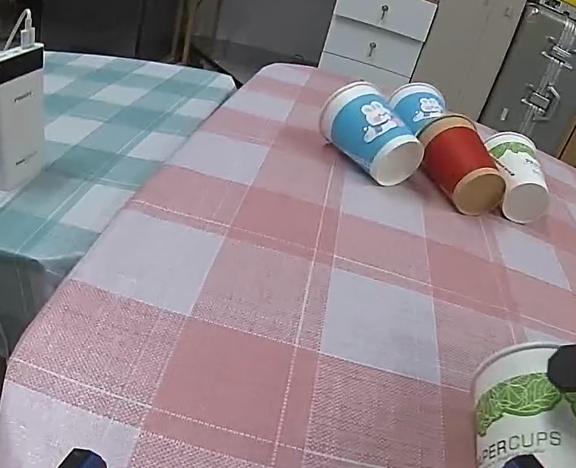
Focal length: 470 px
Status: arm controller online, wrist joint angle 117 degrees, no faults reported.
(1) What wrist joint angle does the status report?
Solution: The reported wrist joint angle is 117 degrees.
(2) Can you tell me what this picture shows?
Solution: Several paper cups in different colours sit on a pink and white checked tablecloth, with a green checked table to the left and drawers in the background.
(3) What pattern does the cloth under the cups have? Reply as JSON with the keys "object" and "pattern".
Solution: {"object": "tablecloth", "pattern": "checked"}
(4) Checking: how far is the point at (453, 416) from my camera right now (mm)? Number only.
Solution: 233
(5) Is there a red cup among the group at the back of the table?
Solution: Yes, there is a red cup in that group.
